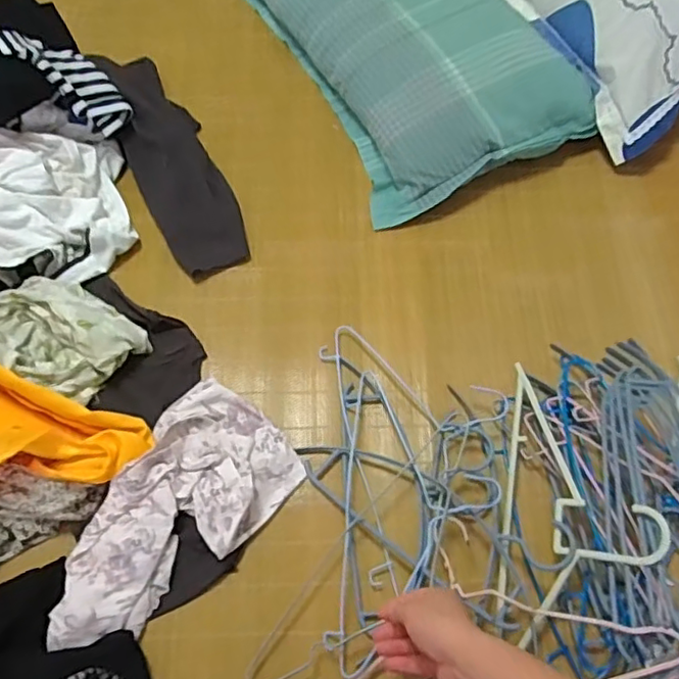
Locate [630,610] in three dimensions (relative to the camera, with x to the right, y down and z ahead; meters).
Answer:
(0.320, 0.298, 0.655)

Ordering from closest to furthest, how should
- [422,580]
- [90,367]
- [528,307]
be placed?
[422,580] < [90,367] < [528,307]

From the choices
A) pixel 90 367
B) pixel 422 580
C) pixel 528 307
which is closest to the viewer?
pixel 422 580

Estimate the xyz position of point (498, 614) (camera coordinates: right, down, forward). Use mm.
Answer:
(183, 317, 689)

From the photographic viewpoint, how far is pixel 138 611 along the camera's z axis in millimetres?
693

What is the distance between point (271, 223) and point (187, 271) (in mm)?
153

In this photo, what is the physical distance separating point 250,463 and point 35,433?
249 millimetres

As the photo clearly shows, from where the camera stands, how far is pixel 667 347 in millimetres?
857

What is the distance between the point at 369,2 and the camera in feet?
3.33

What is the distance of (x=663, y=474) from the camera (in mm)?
733

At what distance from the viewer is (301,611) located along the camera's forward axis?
71.7cm

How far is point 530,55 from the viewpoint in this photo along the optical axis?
94.9 centimetres

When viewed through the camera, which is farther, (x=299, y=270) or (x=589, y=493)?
(x=299, y=270)

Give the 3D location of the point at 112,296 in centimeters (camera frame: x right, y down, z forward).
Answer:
(-33.0, -6.1, 90.2)

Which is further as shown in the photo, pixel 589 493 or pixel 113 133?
pixel 113 133

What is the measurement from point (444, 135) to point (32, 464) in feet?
2.38

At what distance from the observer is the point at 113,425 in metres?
0.76

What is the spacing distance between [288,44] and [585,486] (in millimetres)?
895

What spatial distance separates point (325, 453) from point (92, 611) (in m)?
0.32

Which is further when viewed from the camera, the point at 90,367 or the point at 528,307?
the point at 528,307

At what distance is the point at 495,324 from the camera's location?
2.934 ft

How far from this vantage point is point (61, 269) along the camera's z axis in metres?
0.89

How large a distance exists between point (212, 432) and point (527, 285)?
0.51 meters
